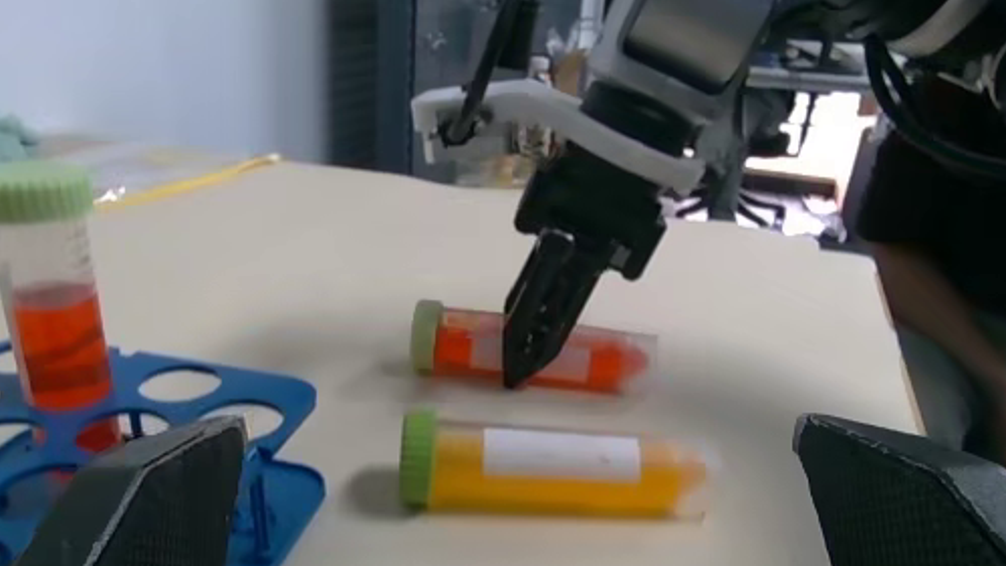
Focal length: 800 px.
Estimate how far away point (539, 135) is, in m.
0.34
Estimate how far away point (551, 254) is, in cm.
33.8
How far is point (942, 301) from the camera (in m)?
0.90
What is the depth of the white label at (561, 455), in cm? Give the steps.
Real size ≈ 5.6 cm
Edge pixels: (485, 452), (640, 459)
Size in the image = sqrt((640 - 485)^2 + (459 - 452)^2) = 155 px
Distance = focal length * real size / size in the image = 800 * 5.6 / 155 = 28.9 cm
